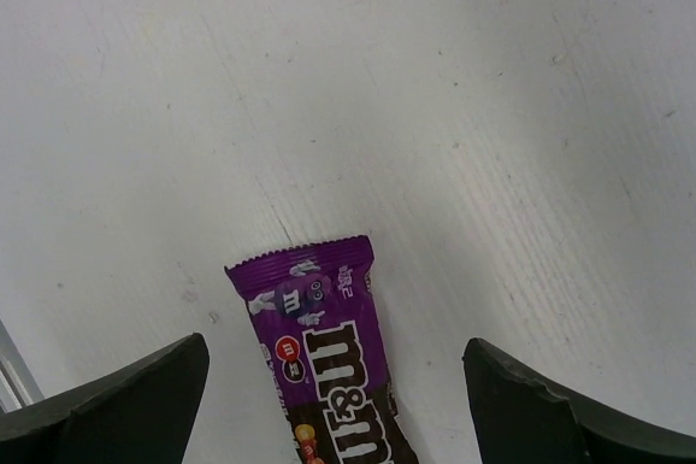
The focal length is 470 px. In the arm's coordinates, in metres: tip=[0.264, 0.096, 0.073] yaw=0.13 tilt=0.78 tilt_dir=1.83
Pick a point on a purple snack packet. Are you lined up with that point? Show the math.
Purple snack packet: pixel (307, 295)
Going straight down, the gripper lands at: (352, 325)
Offset right in the image ~ -0.019 m
Offset up in the image ~ 0.012 m
Image right, in the arm's axes = (cos(yaw), sin(yaw)) = (cos(0.13), sin(0.13)) = (0.992, 0.130)
Image up, in the arm's axes = (-sin(yaw), cos(yaw)) = (-0.130, 0.992)
Move = offset right * image right + offset up * image up = -0.019 * (0.992, 0.130) + 0.012 * (-0.130, 0.992) = (-0.020, 0.009) m
Target = tip + move = (0.264, 0.096) + (-0.020, 0.009) = (0.244, 0.105) m
Distance to move = sqrt((-0.020)**2 + 0.009**2) = 0.022 m
Lined up (within 0.02 m)? 0.022 >= 0.02, so no
